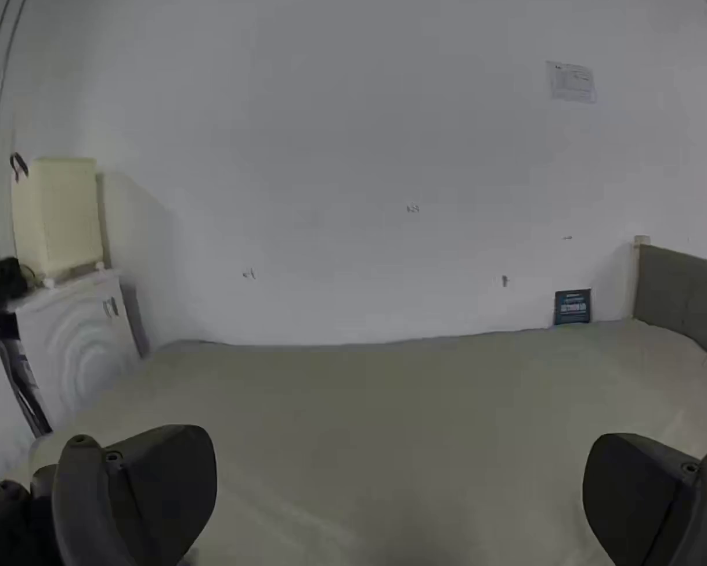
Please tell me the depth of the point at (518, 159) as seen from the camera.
1035 millimetres

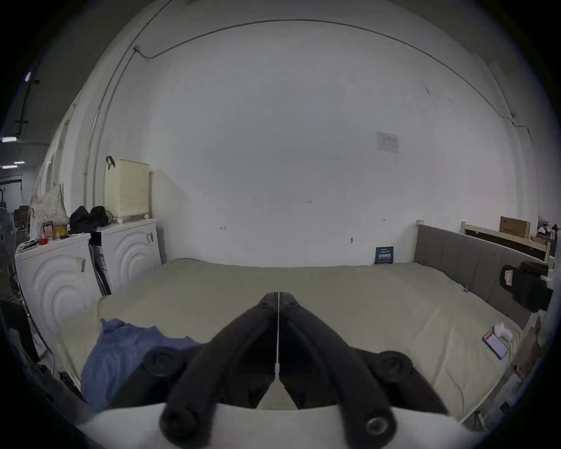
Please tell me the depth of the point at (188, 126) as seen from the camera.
1131 millimetres

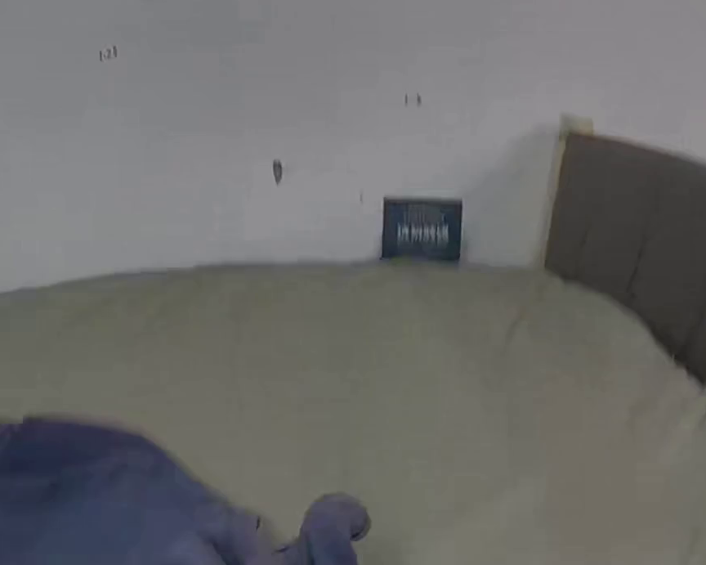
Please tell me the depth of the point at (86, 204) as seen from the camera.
899 millimetres

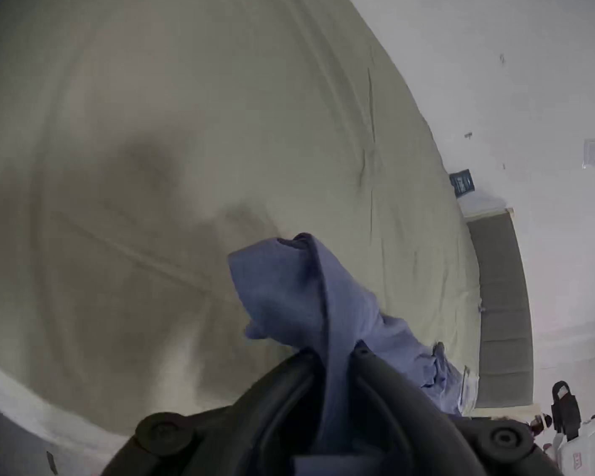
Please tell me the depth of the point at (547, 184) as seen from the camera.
852 millimetres

